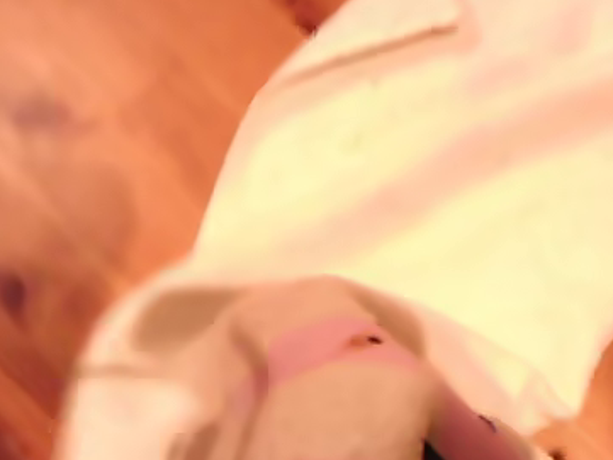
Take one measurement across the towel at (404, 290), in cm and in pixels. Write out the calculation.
Physical span ≈ 18.2 cm
Endpoints: (210, 207), (591, 370)
Apparent span = √((591 - 210)² + (370 - 207)²) = 414 px
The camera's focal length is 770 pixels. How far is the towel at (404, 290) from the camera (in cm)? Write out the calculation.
Distance from the camera = focal length × physical span / apparent span = 770 × 18.2 / 414 = 33.9 cm
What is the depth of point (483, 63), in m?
0.363
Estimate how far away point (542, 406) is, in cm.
32.4
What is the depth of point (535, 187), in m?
0.349
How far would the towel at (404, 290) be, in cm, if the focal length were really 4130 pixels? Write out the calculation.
Distance from the camera = focal length × physical span / apparent span = 4130 × 18.2 / 414 = 181.6 cm
